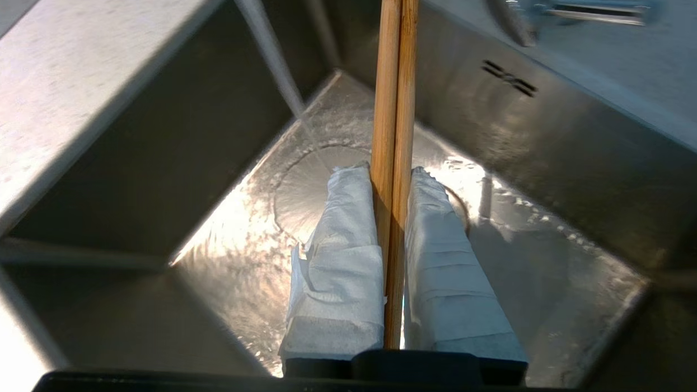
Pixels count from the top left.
When point <59, 115> and point <229, 218> are compared by camera distance, the farther is point <229, 218>.
When point <193, 65> and point <441, 123> are compared by camera distance, the farther is point <441, 123>.
When point <656, 51> and point <148, 337> are compared by camera distance, the farther is point <148, 337>.
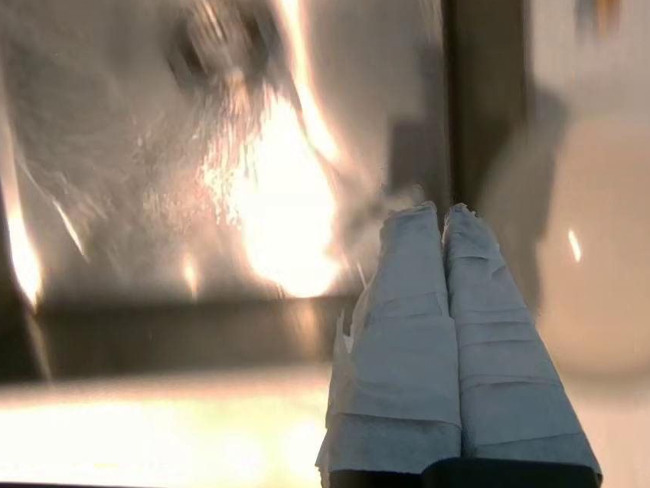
When point <545, 312> and point <23, 314> are compared by camera distance, the farther is point <23, 314>.
When point <75, 443> and point <181, 43> are compared by camera distance, the farther is point <181, 43>.
When point <89, 169> and point <30, 430> are compared by camera distance, the farther is point <89, 169>.
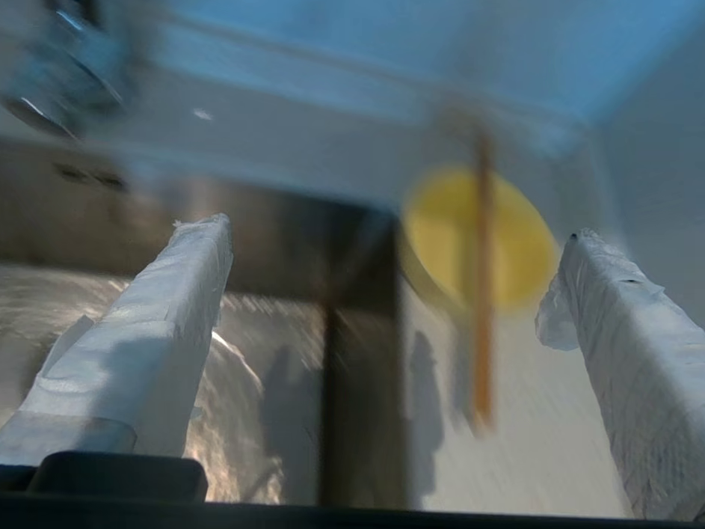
When point <51, 263> and point <170, 151> are compared by camera distance, the farther is point <51, 263>.
When point <398, 111> and point <109, 139> are compared by camera distance, the farther is point <398, 111>.
When point <7, 248> and point <518, 47> are compared by camera distance, the farther is point <7, 248>.
